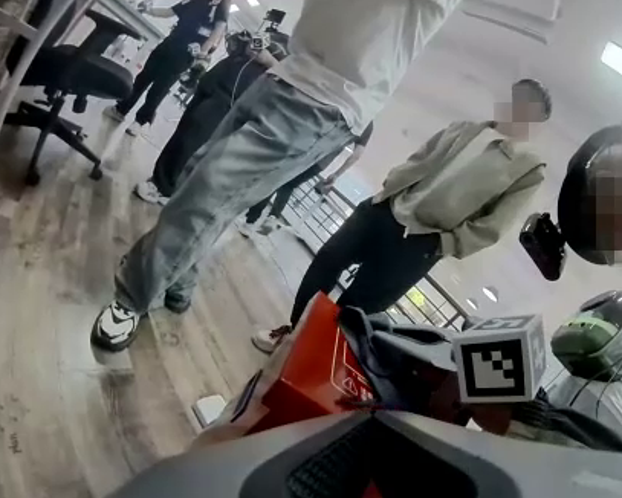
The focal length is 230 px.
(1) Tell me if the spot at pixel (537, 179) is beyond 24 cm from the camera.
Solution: Yes.
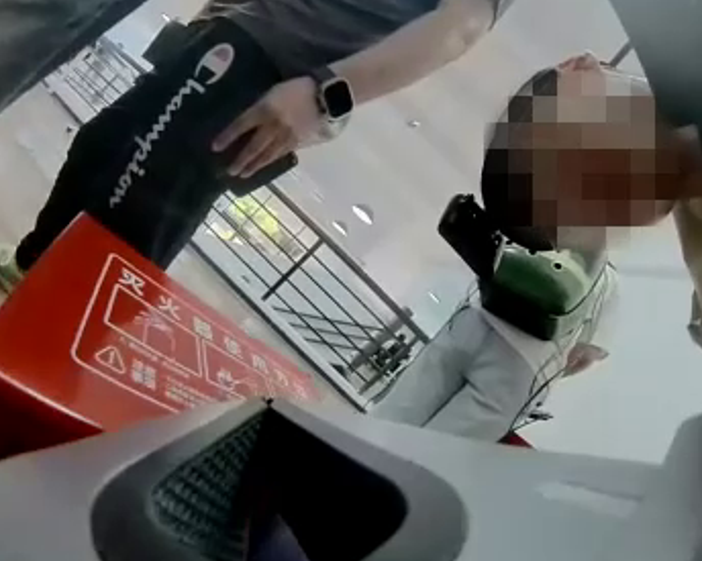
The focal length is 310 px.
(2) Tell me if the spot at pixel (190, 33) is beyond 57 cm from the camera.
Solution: No.
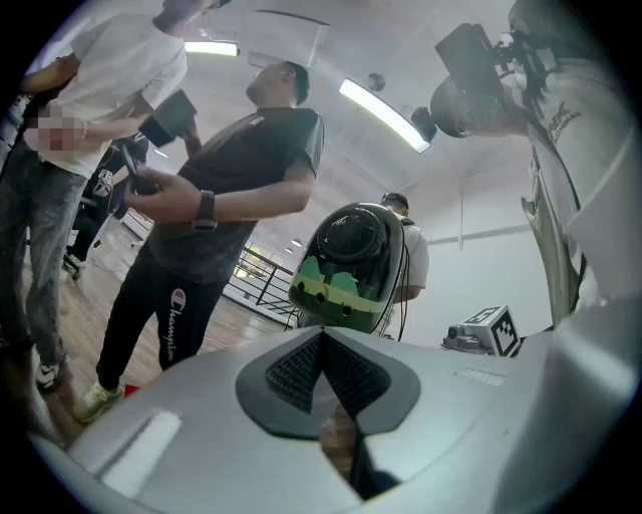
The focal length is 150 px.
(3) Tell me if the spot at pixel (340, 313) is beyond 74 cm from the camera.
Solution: No.
